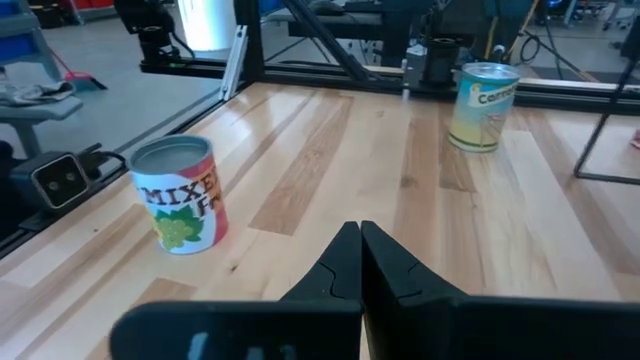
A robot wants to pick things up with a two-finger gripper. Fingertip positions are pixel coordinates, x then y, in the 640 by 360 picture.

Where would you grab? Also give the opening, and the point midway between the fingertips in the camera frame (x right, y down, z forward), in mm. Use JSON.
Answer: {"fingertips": [[123, 199], [230, 170]], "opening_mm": 87, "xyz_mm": [-122, 3, 272]}

